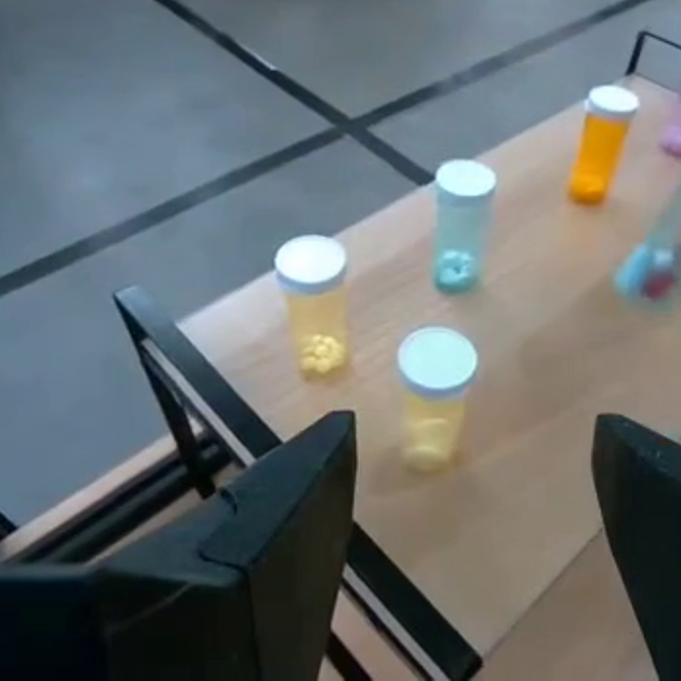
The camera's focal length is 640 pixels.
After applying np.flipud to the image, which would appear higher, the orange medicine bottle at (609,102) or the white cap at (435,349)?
The white cap.

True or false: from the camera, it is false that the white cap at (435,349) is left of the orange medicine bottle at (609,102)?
False.

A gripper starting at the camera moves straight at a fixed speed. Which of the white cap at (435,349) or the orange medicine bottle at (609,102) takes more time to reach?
The orange medicine bottle.

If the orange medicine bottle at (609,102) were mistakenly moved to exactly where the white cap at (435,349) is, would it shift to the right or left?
Left.

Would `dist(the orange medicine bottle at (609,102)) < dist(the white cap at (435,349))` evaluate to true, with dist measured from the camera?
No.

